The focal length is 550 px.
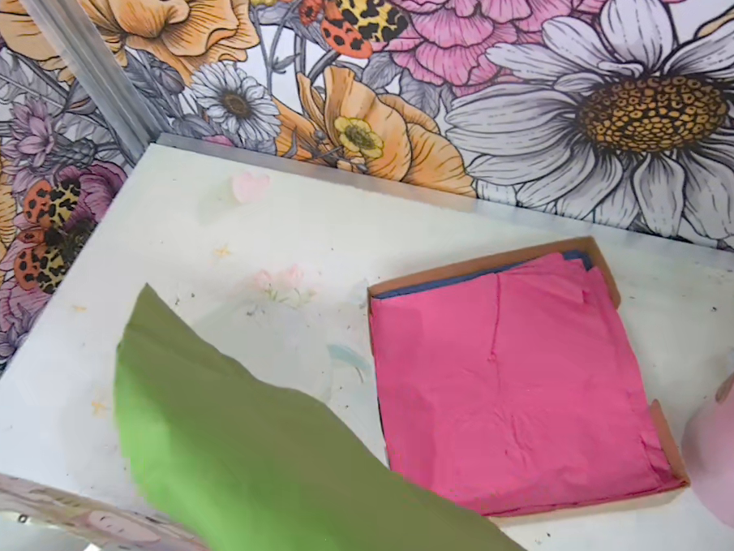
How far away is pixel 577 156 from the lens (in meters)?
0.535

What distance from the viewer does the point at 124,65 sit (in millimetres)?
708

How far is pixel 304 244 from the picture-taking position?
2.070ft

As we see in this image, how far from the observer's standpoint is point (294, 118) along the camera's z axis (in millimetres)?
659

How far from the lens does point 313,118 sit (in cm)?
64.4

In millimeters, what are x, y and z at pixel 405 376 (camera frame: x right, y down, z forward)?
(30, 85, 487)

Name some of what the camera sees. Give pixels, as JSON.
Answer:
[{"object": "green sheet", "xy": [305, 501]}]

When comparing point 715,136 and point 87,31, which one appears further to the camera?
point 87,31

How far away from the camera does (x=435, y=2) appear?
0.462 meters

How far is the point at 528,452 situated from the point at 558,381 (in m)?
0.061

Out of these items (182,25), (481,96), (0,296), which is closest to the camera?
(481,96)

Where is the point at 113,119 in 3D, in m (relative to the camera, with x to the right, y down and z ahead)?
(-0.367, -0.207, 0.754)

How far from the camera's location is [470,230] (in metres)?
0.600

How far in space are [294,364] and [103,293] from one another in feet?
0.910

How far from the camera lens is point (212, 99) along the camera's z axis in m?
0.696

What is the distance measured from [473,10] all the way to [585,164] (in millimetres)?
178

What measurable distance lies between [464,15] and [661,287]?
0.292 metres

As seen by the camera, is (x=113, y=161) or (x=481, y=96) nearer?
(x=481, y=96)
